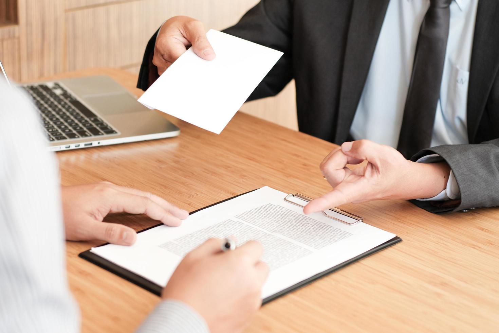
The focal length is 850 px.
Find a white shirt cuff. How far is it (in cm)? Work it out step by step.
Location: (450, 182)
Edges: (428, 155), (451, 199)
Span in pixels = √((451 - 428)² + (199 - 155)²) = 50 px
True span ≈ 6.7 cm
Distance from the camera = focal length · true span / span in pixels = 850 · 6.7 / 50 = 113.9 cm
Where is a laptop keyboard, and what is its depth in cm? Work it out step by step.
Location: (66, 114)
Edges: (23, 87), (114, 134)
Span in pixels = √((114 - 23)² + (134 - 87)²) = 102 px
True span ≈ 15.8 cm
Distance from the camera = focal length · true span / span in pixels = 850 · 15.8 / 102 = 131.7 cm
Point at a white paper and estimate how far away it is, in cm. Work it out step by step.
Location: (261, 224)
Edges: (91, 249), (393, 234)
Span in pixels = √((393 - 91)² + (249 - 234)²) = 302 px
True span ≈ 35.0 cm
Distance from the camera = focal length · true span / span in pixels = 850 · 35.0 / 302 = 98.5 cm
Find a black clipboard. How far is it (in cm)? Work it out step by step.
Location: (268, 299)
Edges: (80, 257), (400, 239)
Span in pixels = √((400 - 80)² + (257 - 239)²) = 321 px
True span ≈ 34.4 cm
Distance from the camera = focal length · true span / span in pixels = 850 · 34.4 / 321 = 91.1 cm
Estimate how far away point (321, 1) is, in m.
1.471
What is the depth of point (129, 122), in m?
1.305
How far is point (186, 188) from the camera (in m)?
1.119
